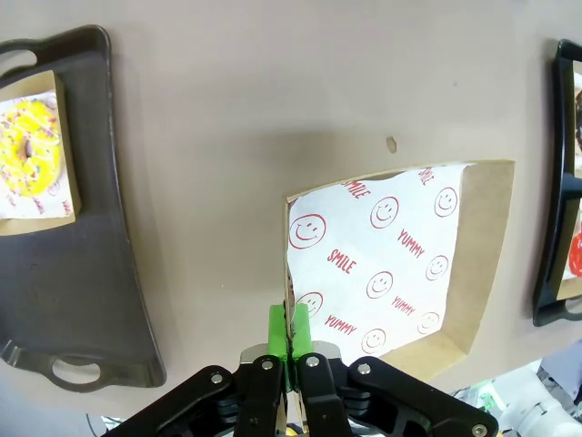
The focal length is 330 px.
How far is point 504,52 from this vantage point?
0.28 m

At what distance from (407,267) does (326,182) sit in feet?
0.50

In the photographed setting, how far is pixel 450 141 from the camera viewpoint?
30.4 centimetres

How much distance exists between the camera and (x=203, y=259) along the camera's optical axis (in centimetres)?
31.9

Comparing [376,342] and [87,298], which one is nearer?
[376,342]

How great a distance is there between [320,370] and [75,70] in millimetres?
333

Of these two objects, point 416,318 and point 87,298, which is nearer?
point 416,318

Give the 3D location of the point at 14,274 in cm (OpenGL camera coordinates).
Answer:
(-34.5, -6.4, -30.3)

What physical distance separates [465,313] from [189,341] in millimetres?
286

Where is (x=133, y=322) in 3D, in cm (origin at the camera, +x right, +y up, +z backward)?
(-17.7, -11.2, -33.1)

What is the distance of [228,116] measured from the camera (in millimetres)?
282

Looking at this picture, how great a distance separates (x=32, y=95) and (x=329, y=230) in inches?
12.03

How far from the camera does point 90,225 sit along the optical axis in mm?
295

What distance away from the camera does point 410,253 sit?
0.569 ft

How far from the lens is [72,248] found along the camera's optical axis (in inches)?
11.80

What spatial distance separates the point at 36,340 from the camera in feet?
1.09

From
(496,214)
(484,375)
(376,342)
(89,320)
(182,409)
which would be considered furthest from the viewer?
(484,375)

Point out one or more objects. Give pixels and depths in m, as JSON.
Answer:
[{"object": "box", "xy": [487, 265], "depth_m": 0.174}]
